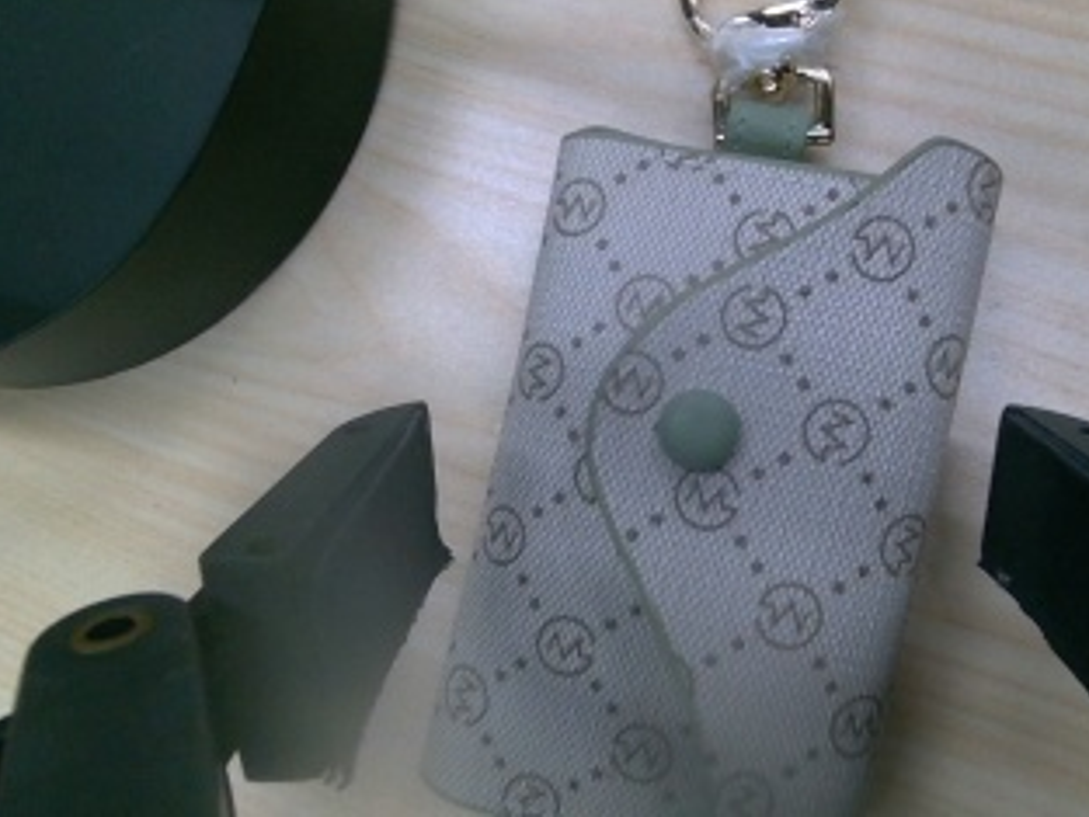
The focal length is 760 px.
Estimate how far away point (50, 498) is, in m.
0.14
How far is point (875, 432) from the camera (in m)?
0.10
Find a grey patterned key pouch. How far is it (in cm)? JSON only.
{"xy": [683, 613], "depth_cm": 9.6}
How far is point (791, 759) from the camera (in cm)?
9.6
